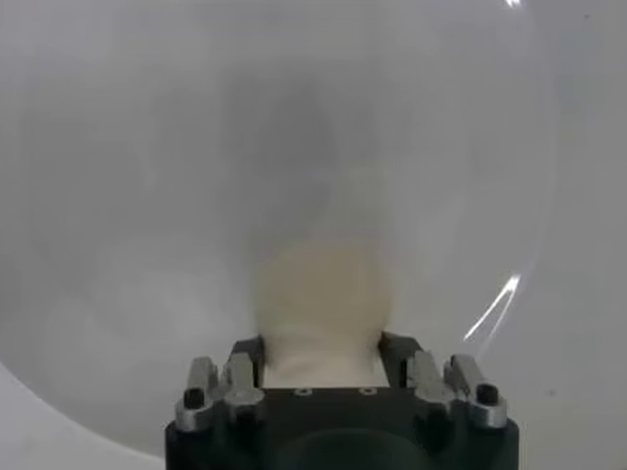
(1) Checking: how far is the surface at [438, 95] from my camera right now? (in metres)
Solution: 0.251
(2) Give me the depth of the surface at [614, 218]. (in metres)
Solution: 0.318
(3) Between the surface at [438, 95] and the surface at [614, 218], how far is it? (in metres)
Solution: 0.171
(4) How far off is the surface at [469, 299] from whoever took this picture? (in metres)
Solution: 0.270
